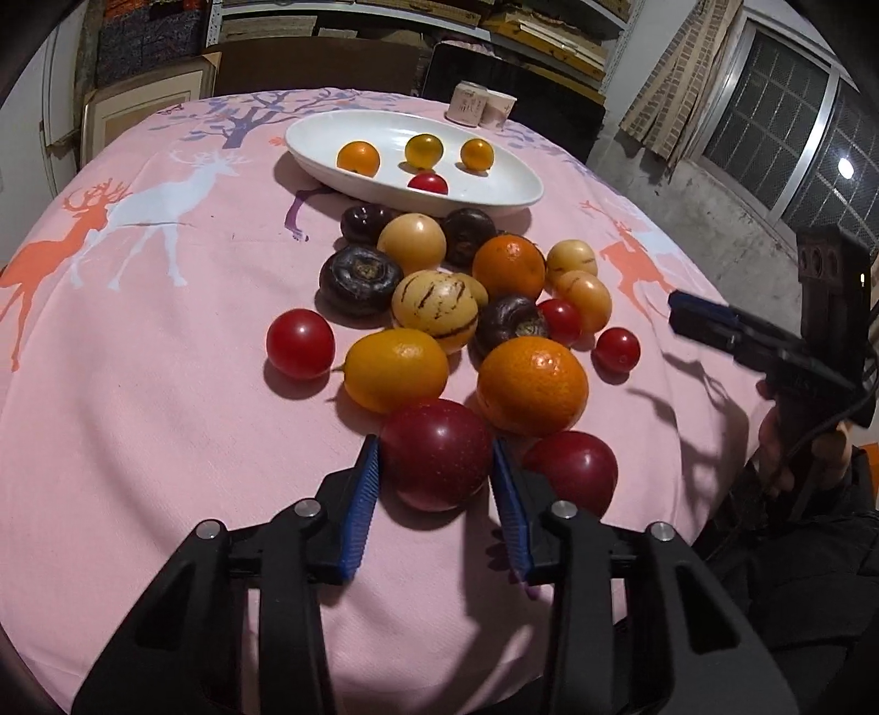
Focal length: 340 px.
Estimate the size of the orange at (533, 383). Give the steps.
Real size: about 3.9 cm
Edges: (524, 435), (542, 337)
Size in pixels = sqrt((542 - 524)^2 + (435 - 337)^2) = 100 px
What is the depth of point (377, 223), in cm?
19.1
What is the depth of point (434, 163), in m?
0.302
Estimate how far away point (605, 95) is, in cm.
127.2
